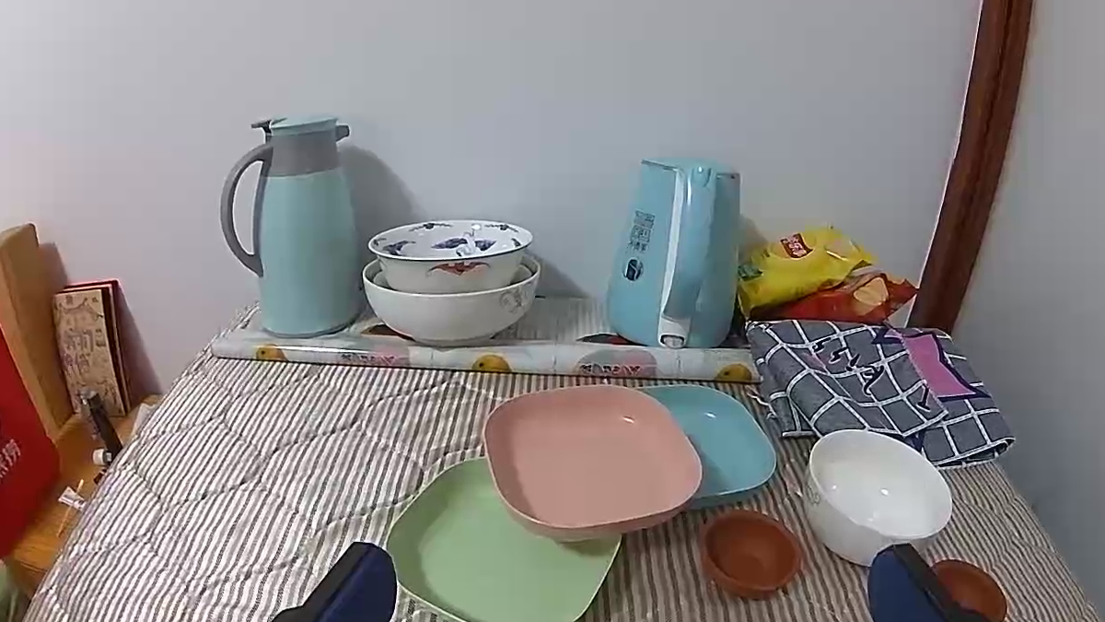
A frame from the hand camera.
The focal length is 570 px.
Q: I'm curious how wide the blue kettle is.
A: Approximately 5.1 inches
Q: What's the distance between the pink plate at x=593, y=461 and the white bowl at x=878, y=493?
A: Approximately 9.3 inches
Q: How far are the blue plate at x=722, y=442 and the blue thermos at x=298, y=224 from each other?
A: Approximately 18.9 inches
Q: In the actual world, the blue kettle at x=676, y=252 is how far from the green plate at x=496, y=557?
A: Approximately 13.2 inches
